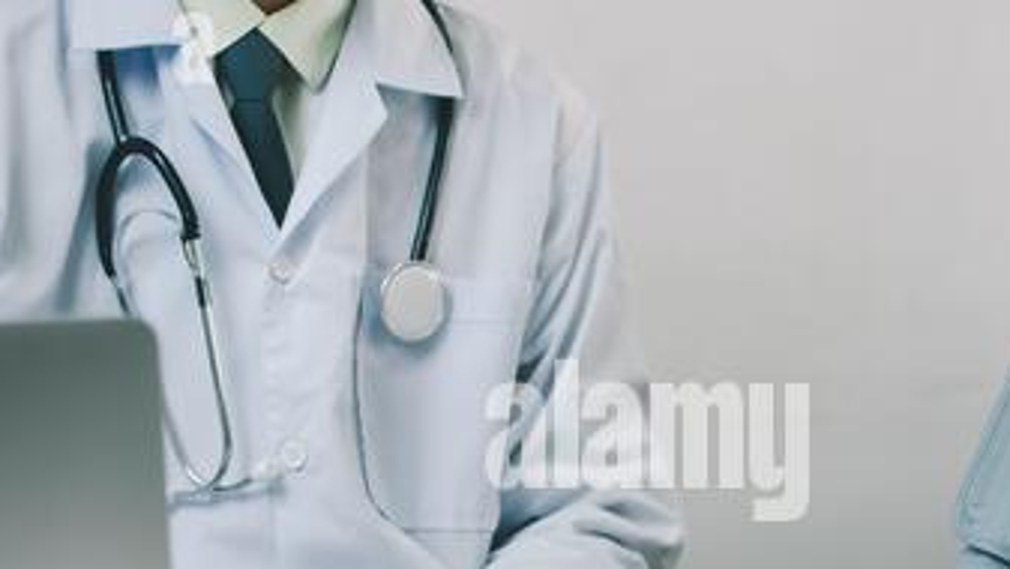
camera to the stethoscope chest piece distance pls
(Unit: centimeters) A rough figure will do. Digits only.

145

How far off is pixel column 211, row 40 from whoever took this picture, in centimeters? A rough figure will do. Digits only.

145

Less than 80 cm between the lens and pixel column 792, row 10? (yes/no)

No

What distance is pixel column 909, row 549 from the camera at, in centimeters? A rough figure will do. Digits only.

157

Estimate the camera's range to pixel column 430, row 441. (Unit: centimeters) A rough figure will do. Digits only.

148

